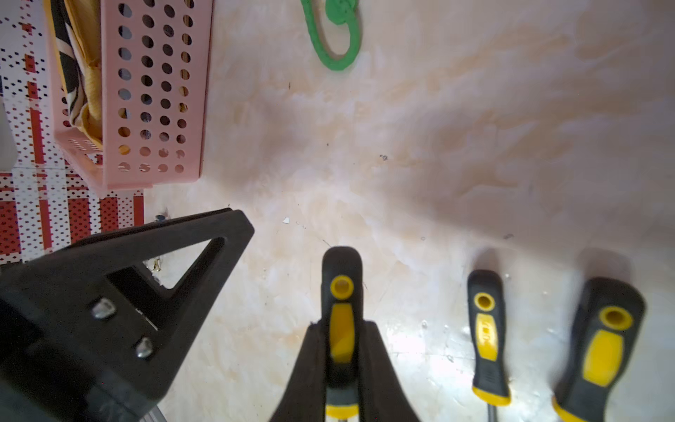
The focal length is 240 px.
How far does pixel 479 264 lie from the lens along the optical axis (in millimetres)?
125

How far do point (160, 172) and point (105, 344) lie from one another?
202 mm

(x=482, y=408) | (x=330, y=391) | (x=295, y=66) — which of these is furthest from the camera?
(x=295, y=66)

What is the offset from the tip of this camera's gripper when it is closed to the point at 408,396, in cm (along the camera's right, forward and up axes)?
(4.4, 5.7, -6.2)

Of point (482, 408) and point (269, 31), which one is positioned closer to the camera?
point (482, 408)

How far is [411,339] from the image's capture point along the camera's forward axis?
14.8 centimetres

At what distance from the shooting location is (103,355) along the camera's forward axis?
0.276 ft

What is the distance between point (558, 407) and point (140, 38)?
1.163 ft

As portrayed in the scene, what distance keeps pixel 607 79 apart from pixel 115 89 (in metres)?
0.314

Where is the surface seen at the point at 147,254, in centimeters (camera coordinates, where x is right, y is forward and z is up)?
(-8.2, 10.1, -1.8)

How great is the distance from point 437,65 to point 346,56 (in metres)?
0.059

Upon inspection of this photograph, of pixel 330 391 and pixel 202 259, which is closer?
pixel 330 391

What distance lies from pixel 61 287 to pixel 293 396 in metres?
0.086

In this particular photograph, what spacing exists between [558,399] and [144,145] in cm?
33.3

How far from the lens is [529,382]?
4.58 inches

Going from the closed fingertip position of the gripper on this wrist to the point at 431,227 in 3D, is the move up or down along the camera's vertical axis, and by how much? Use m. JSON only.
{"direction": "up", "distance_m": 0.040}

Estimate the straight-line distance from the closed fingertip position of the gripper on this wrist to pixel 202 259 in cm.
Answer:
8.5

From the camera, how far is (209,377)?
11.79 inches

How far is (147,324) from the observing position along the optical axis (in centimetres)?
9.7

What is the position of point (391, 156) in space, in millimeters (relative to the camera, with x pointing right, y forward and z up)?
(33, 148, 30)

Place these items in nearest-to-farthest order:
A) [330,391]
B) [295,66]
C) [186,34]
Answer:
[330,391] < [295,66] < [186,34]

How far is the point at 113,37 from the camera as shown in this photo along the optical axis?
0.186 metres

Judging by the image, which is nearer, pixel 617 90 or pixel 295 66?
pixel 617 90

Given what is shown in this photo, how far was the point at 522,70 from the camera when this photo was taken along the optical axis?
4.35 inches

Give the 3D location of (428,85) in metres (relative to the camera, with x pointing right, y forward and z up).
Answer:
(0.050, 0.134, 0.065)

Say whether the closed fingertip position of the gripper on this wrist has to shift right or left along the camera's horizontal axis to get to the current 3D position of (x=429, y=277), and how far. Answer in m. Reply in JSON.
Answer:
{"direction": "right", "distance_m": 0.053}

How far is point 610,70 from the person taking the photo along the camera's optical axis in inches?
3.74
